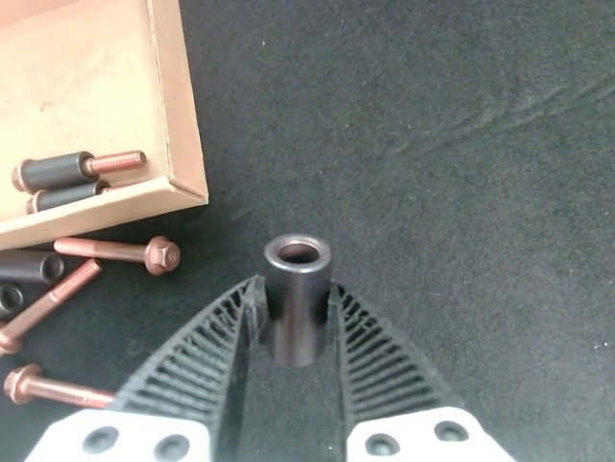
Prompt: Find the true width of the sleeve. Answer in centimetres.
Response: 1.8

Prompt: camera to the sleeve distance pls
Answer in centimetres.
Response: 12.6

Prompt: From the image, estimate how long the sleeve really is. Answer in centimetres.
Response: 4.1

